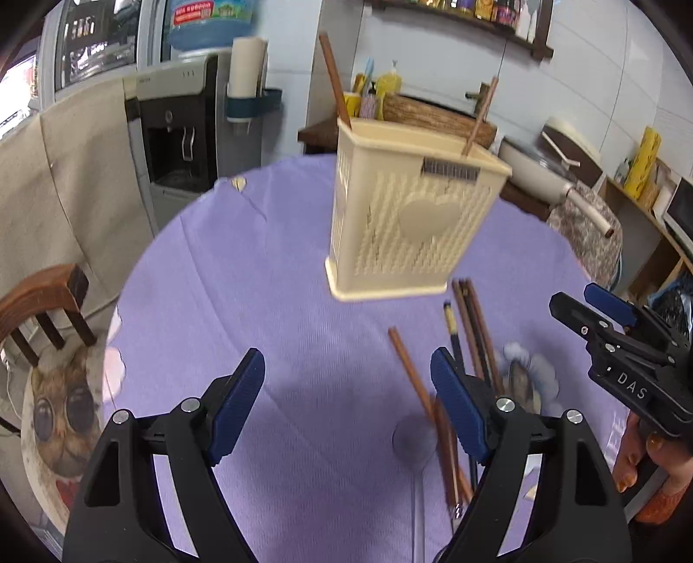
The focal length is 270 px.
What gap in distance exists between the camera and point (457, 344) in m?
0.234

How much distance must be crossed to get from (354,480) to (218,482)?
9.5 cm

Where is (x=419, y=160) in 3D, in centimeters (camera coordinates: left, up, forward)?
(-5.0, 8.1, 16.3)

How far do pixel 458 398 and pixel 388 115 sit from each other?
82.2 centimetres

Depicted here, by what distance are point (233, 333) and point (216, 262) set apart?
9.6 centimetres

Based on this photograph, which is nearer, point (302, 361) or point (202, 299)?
point (302, 361)

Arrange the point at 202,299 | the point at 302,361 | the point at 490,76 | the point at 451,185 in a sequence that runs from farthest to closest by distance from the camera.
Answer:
the point at 490,76
the point at 202,299
the point at 302,361
the point at 451,185

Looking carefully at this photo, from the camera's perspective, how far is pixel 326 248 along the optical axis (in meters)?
0.308

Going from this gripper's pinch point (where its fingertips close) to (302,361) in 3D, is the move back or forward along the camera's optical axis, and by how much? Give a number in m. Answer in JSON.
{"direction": "forward", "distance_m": 0.077}

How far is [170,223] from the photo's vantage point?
11.90 inches

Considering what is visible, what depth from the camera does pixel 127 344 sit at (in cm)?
18.1

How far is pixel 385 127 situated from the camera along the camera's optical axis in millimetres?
204

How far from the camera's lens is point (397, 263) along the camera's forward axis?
0.787ft

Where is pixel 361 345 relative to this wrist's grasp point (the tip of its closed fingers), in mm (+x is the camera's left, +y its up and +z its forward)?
(-14, -23, 96)

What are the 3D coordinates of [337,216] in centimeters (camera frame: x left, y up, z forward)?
(0.7, 5.5, 22.7)

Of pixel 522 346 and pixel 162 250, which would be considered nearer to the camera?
pixel 522 346

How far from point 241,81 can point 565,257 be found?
0.814m

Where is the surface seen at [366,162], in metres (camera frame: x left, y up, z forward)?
(-0.013, 0.075, 0.159)

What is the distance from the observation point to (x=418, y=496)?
0.454 ft

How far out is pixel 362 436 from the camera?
0.170 m

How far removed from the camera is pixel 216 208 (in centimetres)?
33.5

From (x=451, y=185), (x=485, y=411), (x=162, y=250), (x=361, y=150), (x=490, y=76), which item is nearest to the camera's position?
(x=485, y=411)

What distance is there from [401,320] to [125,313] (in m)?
0.283

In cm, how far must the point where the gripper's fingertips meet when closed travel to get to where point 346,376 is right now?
8.5

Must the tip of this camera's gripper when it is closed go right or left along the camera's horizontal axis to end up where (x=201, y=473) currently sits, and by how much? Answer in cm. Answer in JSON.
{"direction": "left", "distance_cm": 3.4}

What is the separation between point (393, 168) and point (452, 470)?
218 mm

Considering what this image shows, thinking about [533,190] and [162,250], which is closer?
[162,250]
